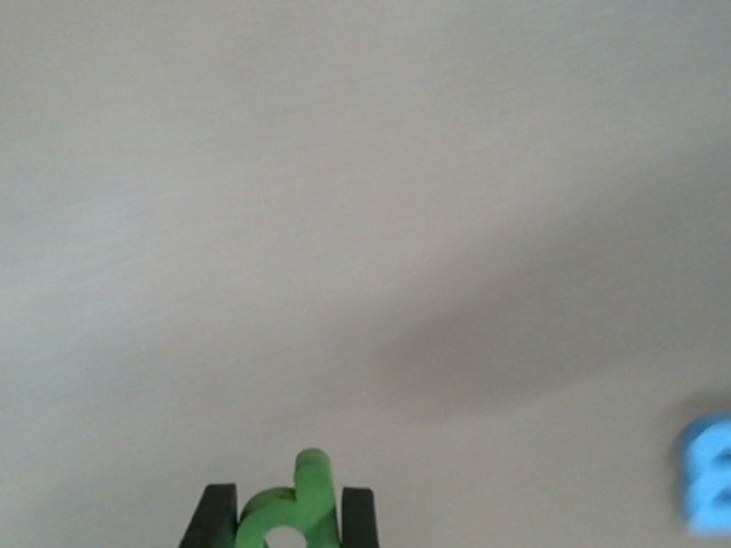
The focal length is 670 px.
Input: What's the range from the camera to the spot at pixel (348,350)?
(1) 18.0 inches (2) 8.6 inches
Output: (2)
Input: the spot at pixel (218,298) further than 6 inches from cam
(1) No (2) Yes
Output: (2)
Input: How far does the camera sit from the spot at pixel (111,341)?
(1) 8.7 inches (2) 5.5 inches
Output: (1)
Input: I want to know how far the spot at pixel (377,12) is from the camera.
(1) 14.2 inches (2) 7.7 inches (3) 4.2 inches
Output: (2)
